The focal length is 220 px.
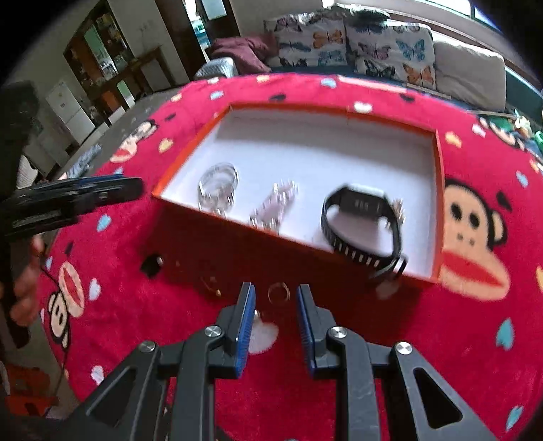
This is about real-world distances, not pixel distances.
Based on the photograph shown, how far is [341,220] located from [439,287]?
10.9 centimetres

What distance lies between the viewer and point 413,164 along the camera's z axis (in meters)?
0.204

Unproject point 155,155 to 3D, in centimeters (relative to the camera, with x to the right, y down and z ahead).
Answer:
(-20.1, -11.4, 33.1)

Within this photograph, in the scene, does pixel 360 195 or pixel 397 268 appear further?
pixel 360 195

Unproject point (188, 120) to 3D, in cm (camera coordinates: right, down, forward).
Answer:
(-16.0, -19.5, 37.1)

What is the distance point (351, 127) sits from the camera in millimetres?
249

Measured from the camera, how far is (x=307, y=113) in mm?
267

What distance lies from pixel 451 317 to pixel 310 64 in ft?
5.180

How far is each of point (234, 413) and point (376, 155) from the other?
0.289 meters

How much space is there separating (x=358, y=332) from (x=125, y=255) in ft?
0.885

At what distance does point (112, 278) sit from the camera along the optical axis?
8.44 inches

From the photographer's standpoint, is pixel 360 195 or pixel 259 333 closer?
pixel 259 333

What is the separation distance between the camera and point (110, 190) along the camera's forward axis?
0.414ft

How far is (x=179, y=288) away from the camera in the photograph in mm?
191

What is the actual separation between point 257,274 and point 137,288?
0.140 metres

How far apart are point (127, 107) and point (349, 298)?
2.606m

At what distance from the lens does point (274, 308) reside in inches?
6.44

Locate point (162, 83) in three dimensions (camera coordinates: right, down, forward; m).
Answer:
(-1.427, -1.831, 2.217)

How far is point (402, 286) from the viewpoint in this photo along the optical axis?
0.486 ft

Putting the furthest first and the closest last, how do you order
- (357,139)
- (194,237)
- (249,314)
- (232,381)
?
(357,139)
(194,237)
(232,381)
(249,314)

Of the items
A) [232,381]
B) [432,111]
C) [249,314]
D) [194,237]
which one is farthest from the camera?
[432,111]

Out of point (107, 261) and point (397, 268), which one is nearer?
point (397, 268)

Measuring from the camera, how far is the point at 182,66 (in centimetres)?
194.7
